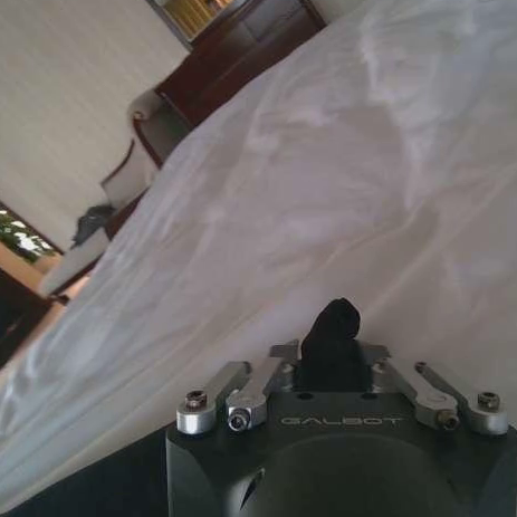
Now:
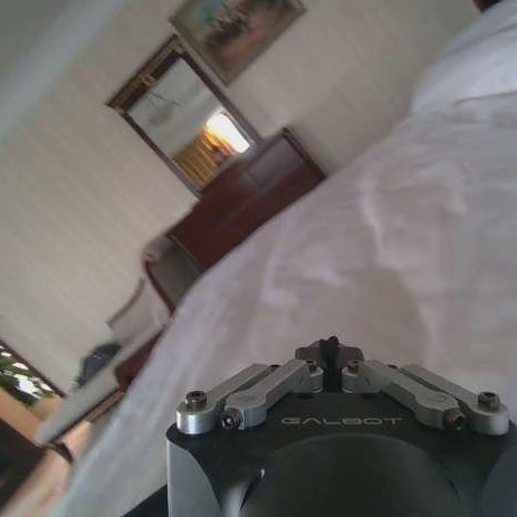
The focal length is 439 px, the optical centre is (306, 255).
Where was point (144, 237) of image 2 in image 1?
[134, 94]
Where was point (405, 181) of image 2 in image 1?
[411, 10]
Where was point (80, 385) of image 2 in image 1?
[77, 244]
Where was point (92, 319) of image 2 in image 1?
[85, 181]
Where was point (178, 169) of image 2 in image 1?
[169, 18]
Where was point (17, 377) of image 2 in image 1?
[17, 236]
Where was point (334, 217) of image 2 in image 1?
[329, 59]
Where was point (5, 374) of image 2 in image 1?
[5, 232]
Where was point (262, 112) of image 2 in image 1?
out of view
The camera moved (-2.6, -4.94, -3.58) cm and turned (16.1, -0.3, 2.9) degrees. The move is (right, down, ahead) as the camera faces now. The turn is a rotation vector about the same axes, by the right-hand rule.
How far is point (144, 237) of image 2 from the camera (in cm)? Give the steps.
Same point in image 1: (134, 94)
Lens distortion: small
Without the rotation = (134, 94) rotated by (-16.1, 0.3, -2.9) degrees = (142, 232)
Parallax in y = 232 − 237 = -5 px, too small to triangulate
Estimated depth ≈ 365.8 cm
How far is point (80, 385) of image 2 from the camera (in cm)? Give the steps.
Same point in image 1: (77, 244)
Lens distortion: small
Without the rotation = (77, 244) rotated by (-16.1, 0.3, -2.9) degrees = (74, 382)
Parallax in x = 74 − 80 = -6 px, too small to triangulate
Estimated depth ≈ 369.9 cm
